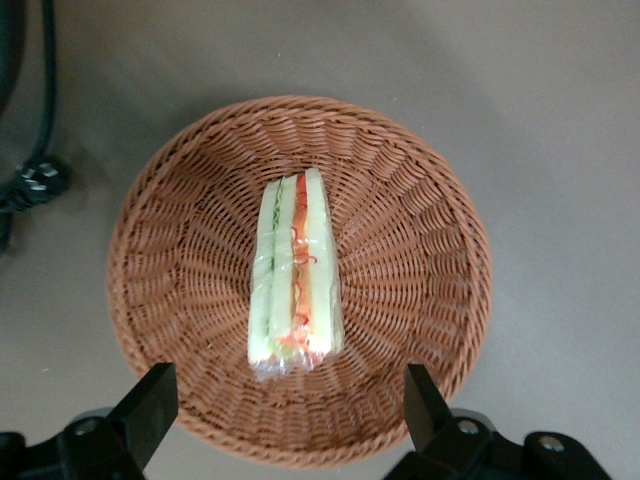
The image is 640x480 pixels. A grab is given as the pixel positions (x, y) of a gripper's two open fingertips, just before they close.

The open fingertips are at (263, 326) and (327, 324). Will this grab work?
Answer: No

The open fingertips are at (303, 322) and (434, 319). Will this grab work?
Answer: No

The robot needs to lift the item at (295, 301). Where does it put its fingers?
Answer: [[238, 302], [346, 288]]

